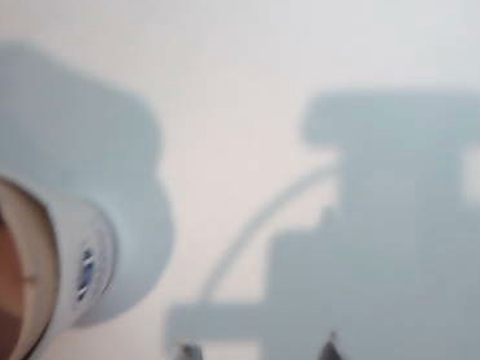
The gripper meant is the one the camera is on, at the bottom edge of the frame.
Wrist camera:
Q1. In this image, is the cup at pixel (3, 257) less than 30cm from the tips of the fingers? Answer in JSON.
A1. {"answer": true}

